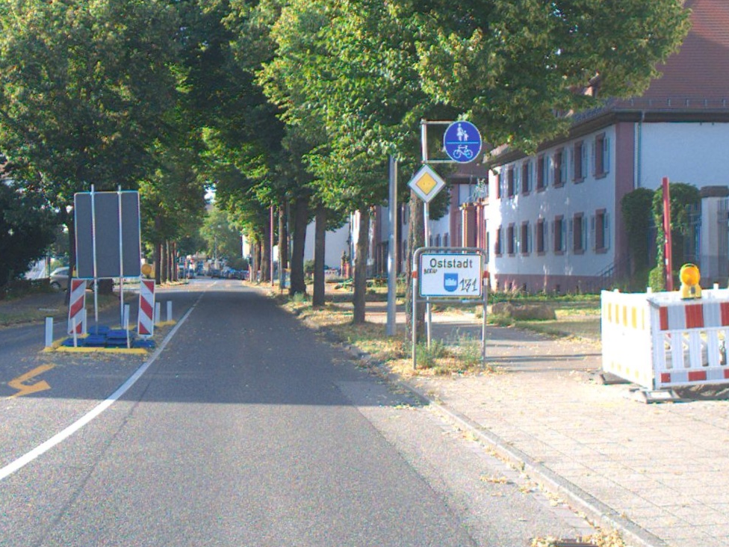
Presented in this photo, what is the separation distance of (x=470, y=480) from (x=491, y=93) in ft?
33.1

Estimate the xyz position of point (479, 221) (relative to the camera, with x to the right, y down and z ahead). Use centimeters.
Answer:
(704, -303, 7514)

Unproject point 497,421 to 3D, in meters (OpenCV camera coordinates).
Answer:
(1.31, 1.41, 12.24)

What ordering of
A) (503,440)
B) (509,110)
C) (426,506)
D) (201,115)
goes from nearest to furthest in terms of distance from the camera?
(426,506) < (503,440) < (509,110) < (201,115)

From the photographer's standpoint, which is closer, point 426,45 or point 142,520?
point 142,520

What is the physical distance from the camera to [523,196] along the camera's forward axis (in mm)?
63898

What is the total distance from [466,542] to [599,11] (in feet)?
44.3

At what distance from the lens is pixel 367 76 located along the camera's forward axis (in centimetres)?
1963

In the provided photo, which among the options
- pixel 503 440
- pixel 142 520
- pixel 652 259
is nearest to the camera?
pixel 142 520

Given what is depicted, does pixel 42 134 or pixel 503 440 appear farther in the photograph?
pixel 42 134

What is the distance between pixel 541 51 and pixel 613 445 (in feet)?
31.9

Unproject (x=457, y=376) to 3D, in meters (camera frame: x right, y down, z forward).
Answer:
(1.28, 1.37, 17.01)

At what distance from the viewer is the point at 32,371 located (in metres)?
17.2

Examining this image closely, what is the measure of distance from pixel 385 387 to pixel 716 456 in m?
6.83

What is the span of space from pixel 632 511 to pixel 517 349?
13.3 m

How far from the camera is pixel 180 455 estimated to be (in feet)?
33.0

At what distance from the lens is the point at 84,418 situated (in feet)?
40.4

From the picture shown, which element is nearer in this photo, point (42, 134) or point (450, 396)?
point (450, 396)

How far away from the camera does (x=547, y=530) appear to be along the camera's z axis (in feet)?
25.3

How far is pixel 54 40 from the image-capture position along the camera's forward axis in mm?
39082

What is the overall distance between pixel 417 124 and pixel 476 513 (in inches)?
452

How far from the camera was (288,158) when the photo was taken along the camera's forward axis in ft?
152

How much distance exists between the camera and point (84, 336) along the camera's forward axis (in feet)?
82.6
